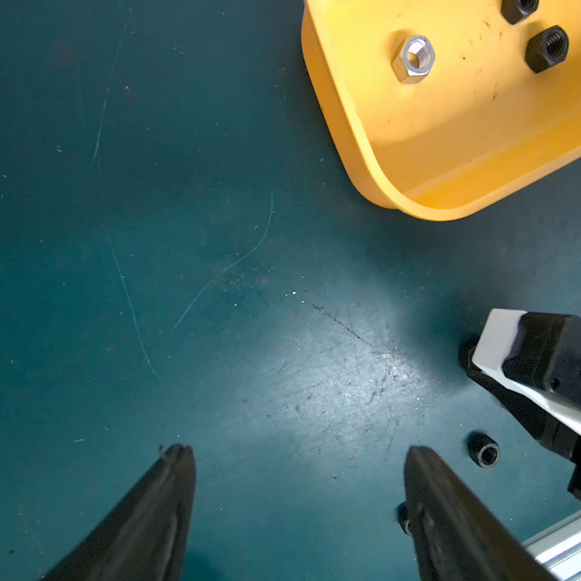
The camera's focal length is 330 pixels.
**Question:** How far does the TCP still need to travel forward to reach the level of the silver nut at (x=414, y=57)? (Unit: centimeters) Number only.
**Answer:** 20.3

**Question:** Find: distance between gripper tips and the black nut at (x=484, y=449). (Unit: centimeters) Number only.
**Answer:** 24.2

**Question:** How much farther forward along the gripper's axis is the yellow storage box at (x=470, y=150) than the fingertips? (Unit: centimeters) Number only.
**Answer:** 19.4

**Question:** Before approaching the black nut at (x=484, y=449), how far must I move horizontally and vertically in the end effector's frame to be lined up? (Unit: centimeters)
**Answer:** right 15.1, down 14.8

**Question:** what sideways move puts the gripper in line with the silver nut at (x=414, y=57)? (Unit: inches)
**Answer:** right 3.1

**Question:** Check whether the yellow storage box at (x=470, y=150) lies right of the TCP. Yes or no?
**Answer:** yes

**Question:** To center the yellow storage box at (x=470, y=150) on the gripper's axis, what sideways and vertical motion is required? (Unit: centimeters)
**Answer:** right 12.6, up 6.0

